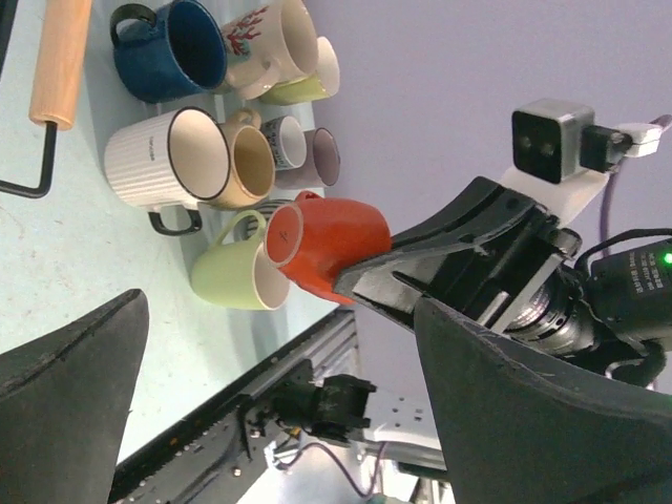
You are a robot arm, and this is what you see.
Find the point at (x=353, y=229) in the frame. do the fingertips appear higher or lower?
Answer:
lower
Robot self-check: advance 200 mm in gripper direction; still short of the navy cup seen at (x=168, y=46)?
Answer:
yes
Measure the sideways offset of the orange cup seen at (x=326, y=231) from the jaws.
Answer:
23 mm to the right
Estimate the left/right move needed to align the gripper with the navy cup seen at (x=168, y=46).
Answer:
108 mm to the left
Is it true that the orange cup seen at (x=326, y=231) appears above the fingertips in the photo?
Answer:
yes
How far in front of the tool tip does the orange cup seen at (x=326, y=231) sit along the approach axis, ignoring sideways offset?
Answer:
84 mm
